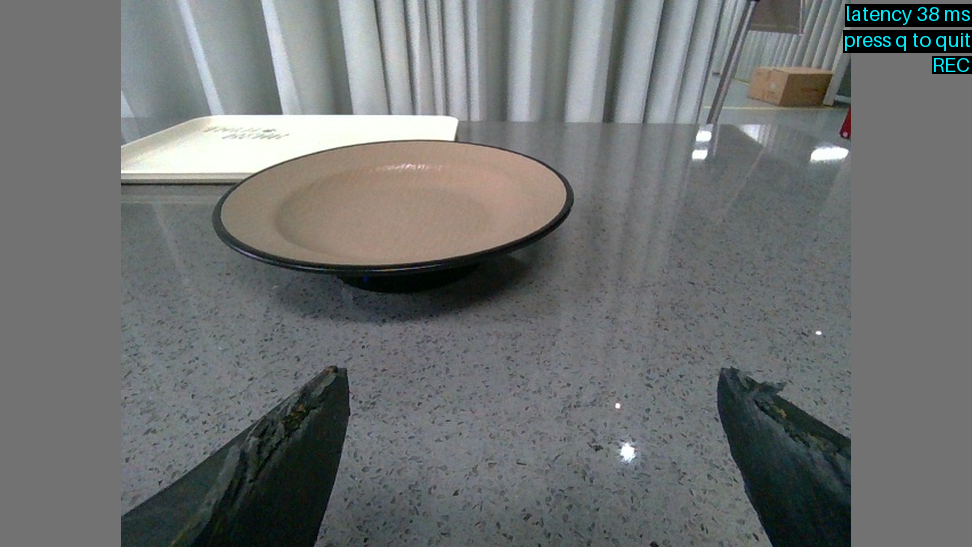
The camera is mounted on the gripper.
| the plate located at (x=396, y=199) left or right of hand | Left |
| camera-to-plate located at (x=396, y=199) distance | 13.9 inches |
